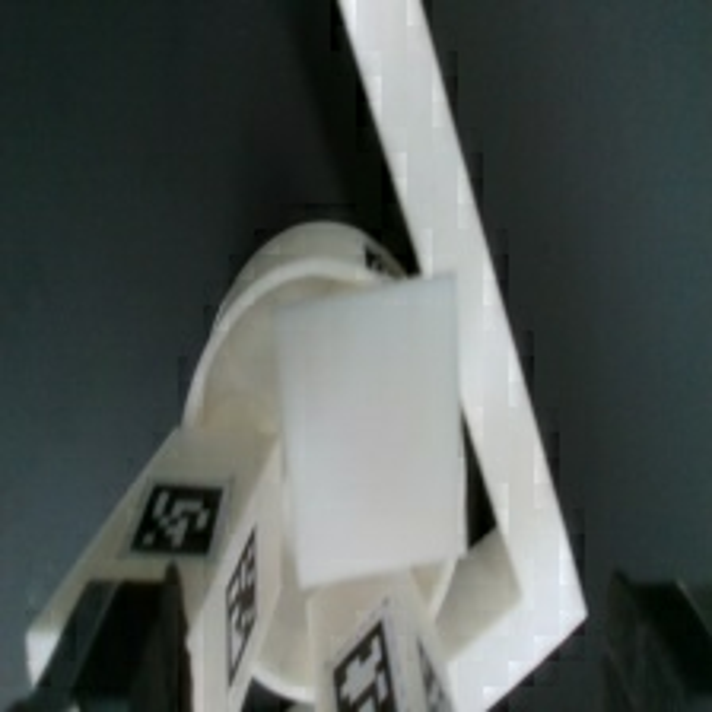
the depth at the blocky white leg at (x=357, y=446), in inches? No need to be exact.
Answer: 4
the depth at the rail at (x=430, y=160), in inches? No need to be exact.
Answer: 6
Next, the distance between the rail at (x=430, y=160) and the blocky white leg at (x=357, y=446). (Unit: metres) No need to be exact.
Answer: 0.08
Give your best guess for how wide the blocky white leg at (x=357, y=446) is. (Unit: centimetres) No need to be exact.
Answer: 3
